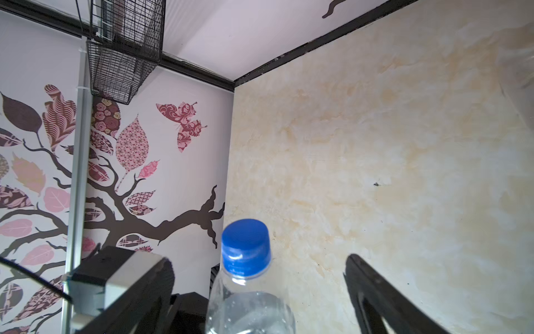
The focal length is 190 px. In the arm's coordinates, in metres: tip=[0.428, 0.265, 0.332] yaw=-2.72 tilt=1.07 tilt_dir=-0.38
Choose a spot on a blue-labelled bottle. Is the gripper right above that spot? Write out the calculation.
Blue-labelled bottle: at (243, 279)
Spot straight below the gripper: (418, 222)
Offset right in the picture: about -0.017 m
Offset up in the picture: about -0.012 m
Picture right, in the arm's axes = (cos(yaw), sin(yaw)) = (cos(-2.72), sin(-2.72)) = (-0.912, -0.409)
Picture up, in the arm's axes = (-sin(yaw), cos(yaw)) = (0.409, -0.912)
Move = offset right * picture right + offset up * picture up = -0.017 * (-0.912, -0.409) + (-0.012) * (0.409, -0.912) = (0.011, 0.018) m
Target = tip + move = (0.428, 0.265) + (0.011, 0.018) = (0.439, 0.283) m
Distance to move = sqrt(0.011^2 + 0.018^2) = 0.021 m
Lined up (within 0.02 m)? 0.021 >= 0.02, so no
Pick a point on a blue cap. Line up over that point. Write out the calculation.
Blue cap: at (245, 249)
Spot straight below the gripper: (418, 222)
Offset right in the picture: about -0.010 m
Offset up in the picture: about 0.005 m, after correcting for the viewing angle (in raw pixels, the point is below the landing spot)
Picture right, in the arm's axes = (cos(yaw), sin(yaw)) = (cos(-2.72), sin(-2.72)) = (-0.912, -0.409)
Picture up, in the arm's axes = (-sin(yaw), cos(yaw)) = (0.409, -0.912)
Move = offset right * picture right + offset up * picture up = -0.010 * (-0.912, -0.409) + 0.005 * (0.409, -0.912) = (0.011, 0.000) m
Target = tip + move = (0.428, 0.265) + (0.011, 0.000) = (0.439, 0.265) m
Distance to move = sqrt(0.011^2 + 0.000^2) = 0.011 m
Lined up before the move (within 0.02 m)? 0.011 < 0.02, so yes
